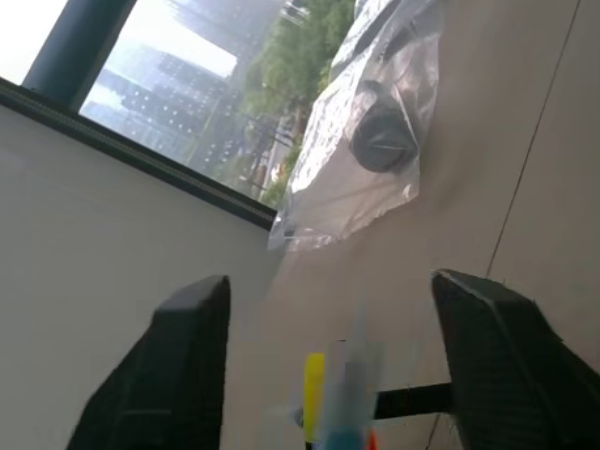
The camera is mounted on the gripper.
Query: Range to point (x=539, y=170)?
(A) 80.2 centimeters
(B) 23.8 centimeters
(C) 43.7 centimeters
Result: (B)
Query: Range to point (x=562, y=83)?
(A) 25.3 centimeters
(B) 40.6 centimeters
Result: (A)
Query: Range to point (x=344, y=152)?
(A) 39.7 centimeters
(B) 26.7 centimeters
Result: (A)
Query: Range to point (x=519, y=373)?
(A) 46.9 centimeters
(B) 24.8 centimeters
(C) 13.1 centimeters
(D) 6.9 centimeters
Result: (D)
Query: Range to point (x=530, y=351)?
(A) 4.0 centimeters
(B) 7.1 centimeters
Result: (B)
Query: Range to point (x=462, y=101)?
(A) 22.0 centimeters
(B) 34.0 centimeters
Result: (B)
